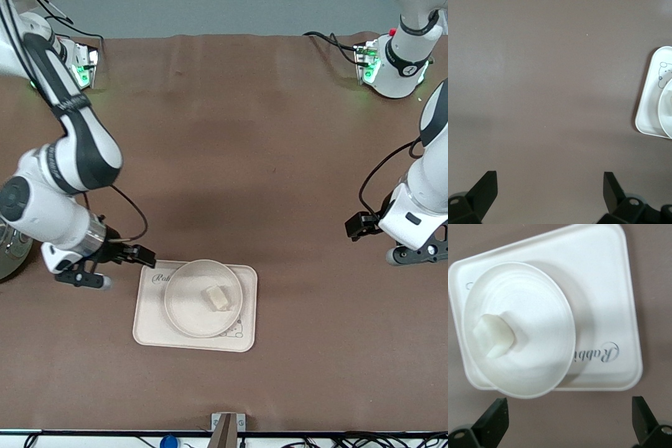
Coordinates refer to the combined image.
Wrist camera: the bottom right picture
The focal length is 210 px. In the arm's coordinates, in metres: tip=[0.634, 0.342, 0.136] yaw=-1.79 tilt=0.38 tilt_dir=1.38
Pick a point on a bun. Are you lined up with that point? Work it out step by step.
Bun: pixel (493, 335)
Where the gripper would land: (611, 356)
Error right in the image ~ -0.156 m
Error up in the image ~ 0.029 m
Image right, in the arm's axes = (cos(yaw), sin(yaw)) = (cos(-1.79), sin(-1.79)) = (-0.217, -0.976)
Image up, in the arm's axes = (-sin(yaw), cos(yaw)) = (0.976, -0.217)
Move = error right * image right + error up * image up = -0.156 * (-0.217, -0.976) + 0.029 * (0.976, -0.217) = (0.062, 0.146) m
Goal = tip + move = (0.634, 0.342) + (0.062, 0.146) = (0.696, 0.488) m
Length of the move = sqrt(0.062**2 + 0.146**2) = 0.159 m
Lined up (within 0.02 m)? 0.159 >= 0.02, so no
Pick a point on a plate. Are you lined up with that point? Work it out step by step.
Plate: pixel (534, 355)
Where the gripper would land: (611, 356)
Error right in the image ~ -0.121 m
Error up in the image ~ -0.009 m
Image right, in the arm's axes = (cos(yaw), sin(yaw)) = (cos(-1.79), sin(-1.79)) = (-0.217, -0.976)
Image up, in the arm's axes = (-sin(yaw), cos(yaw)) = (0.976, -0.217)
Move = error right * image right + error up * image up = -0.121 * (-0.217, -0.976) + (-0.009) * (0.976, -0.217) = (0.017, 0.120) m
Goal = tip + move = (0.634, 0.342) + (0.017, 0.120) = (0.651, 0.462) m
Length of the move = sqrt(0.017**2 + 0.120**2) = 0.121 m
Lined up (within 0.02 m)? 0.121 >= 0.02, so no
